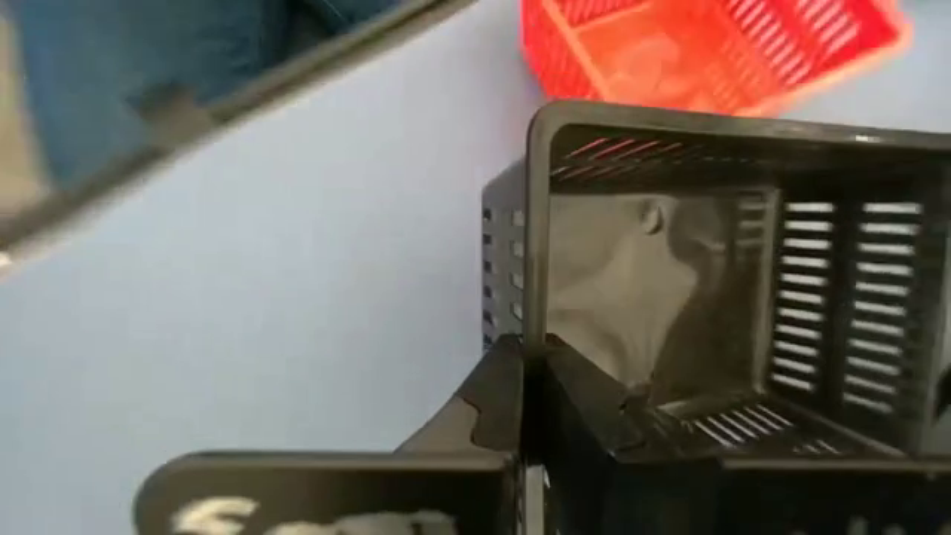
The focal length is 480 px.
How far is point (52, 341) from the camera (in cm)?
19.6
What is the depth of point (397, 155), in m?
0.232
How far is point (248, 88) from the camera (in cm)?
23.3
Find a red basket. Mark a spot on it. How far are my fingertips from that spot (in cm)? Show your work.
Where the fingertips would meet: pixel (524, 352), depth ≈ 10.9 cm
Red basket: pixel (724, 57), depth ≈ 27.2 cm
Forward = object depth − fingertip depth = 27.2 − 10.9 = 16.3 cm
Right of the fingertips ≈ 13.0 cm
Down from the fingertips ≈ -14.1 cm
Distance = √(forward² + right² + down²) = √(16.3² + 13.0² + (-14.1)²) = 25.2 cm
